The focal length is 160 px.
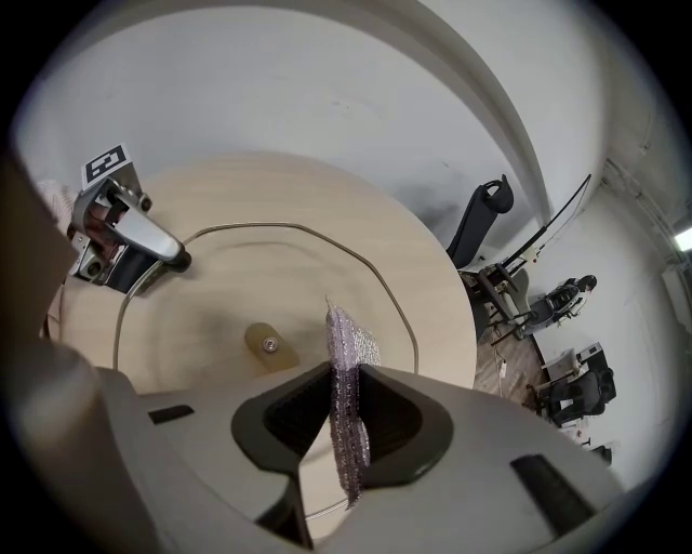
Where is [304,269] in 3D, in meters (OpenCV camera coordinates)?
(-0.068, -0.014, 0.259)

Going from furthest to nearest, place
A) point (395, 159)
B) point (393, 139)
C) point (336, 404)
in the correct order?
point (395, 159) > point (393, 139) > point (336, 404)

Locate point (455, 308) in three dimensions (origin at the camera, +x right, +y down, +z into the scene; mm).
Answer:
(261, 73, 347)

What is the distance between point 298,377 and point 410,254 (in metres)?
0.393

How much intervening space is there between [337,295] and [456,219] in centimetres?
141.8

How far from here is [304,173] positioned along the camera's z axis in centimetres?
49.2

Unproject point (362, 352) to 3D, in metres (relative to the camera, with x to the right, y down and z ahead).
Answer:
(0.011, 0.051, 0.108)

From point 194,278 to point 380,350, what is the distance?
0.927 ft

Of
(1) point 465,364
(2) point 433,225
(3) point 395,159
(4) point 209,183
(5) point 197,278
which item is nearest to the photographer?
(5) point 197,278

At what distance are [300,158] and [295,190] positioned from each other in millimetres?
320

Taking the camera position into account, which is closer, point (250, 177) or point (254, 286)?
point (254, 286)

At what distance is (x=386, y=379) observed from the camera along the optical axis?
0.078 metres

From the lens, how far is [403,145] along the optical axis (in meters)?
0.660

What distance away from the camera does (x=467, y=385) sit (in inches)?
9.16

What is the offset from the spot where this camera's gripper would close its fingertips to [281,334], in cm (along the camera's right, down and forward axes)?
(-7.3, 1.7, 8.1)

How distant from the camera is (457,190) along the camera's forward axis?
0.946 m

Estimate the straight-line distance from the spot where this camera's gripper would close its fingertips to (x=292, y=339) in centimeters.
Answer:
10.5

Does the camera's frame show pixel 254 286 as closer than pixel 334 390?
No

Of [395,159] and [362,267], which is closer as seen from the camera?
[362,267]

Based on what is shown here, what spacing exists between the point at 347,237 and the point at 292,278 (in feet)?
0.541

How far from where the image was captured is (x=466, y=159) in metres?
0.751

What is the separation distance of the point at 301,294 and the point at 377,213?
1.227 ft

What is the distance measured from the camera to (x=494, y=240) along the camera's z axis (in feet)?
5.383

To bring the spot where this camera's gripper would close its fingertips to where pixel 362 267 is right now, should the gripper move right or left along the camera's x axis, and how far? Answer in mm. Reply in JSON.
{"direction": "right", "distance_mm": 38}

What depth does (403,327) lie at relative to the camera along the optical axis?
10.24 inches

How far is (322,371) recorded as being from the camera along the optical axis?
9.2cm

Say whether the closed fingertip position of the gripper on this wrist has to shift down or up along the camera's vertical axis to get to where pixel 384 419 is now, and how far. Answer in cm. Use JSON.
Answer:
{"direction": "down", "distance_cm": 2.1}
